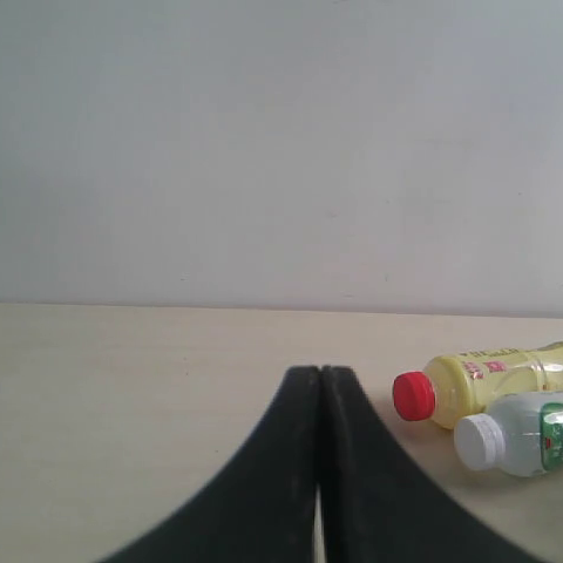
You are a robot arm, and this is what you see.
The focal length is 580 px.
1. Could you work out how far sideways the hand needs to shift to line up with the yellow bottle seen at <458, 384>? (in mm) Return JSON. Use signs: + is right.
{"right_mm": 116}
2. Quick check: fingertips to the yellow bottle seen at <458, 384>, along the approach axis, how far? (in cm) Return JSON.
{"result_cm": 31.9}
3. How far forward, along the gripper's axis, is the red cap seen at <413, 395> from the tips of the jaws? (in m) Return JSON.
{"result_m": 0.317}
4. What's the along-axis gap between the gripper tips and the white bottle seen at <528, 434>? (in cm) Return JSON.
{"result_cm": 26.0}
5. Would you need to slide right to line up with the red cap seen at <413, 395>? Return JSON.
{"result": true}
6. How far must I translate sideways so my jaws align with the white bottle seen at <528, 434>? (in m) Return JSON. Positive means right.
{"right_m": 0.155}
